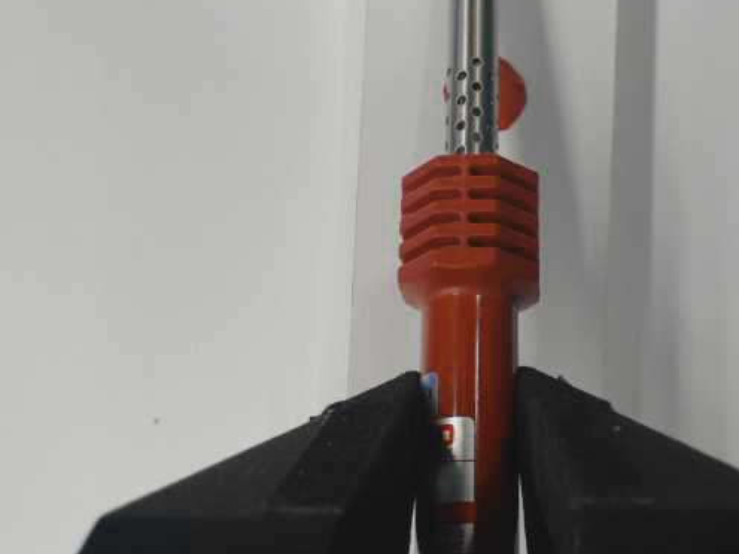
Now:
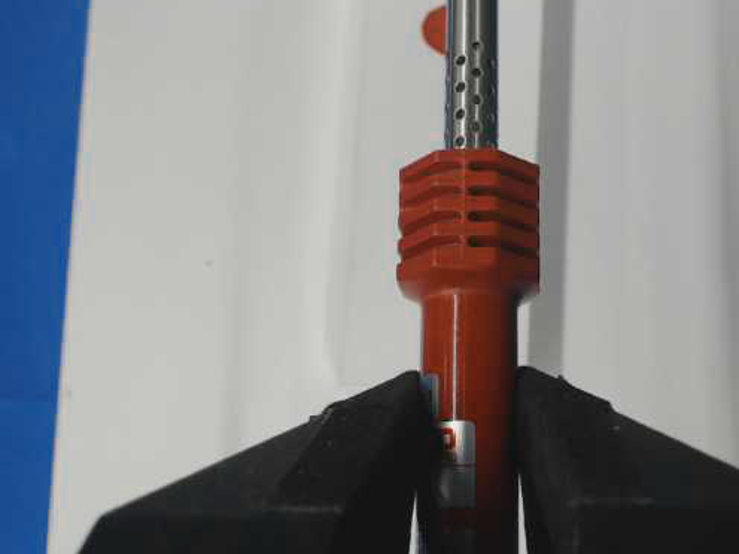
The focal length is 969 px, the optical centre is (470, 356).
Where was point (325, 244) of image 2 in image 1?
[314, 386]
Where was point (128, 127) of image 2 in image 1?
[41, 226]
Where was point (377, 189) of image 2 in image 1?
[383, 317]
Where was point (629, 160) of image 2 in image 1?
[729, 254]
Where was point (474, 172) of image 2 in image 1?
moved
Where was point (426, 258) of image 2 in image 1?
moved
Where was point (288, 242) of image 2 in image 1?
[263, 383]
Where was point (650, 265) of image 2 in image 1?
out of view
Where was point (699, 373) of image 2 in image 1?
out of view
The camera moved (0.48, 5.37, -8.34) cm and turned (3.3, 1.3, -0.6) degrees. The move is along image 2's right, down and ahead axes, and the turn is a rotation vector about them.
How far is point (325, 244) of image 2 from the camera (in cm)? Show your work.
In image 1: (314, 386)
Lens distortion: small
Corrected for the turn = (314, 386) rotated by (-3.3, -1.3, 0.6) degrees = (290, 440)
Disparity in y = 440 − 244 = 196 px
Pixels from centre = 440 − 356 = 84 px
Depth = (focal length × move down − pixels from centre × move ahead) / disparity = (969 × 5.37 − 84 × (-8.34)) / 196 = (5203.53 − (-700.56)) / 196 = 5904.09 / 196 = 30.1 cm
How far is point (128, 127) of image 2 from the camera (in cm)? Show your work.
In image 1: (41, 226)
Lens distortion: small
Corrected for the turn = (41, 226) rotated by (-3.3, -1.3, 0.6) degrees = (18, 277)
Disparity in y = 277 − 127 = 150 px
Pixels from centre = 277 − 356 = -79 px
Depth = (focal length × move down − pixels from centre × move ahead) / disparity = (969 × 5.37 − (-79) × (-8.34)) / 150 = (5203.53 − 658.86) / 150 = 4544.67 / 150 = 30.3 cm
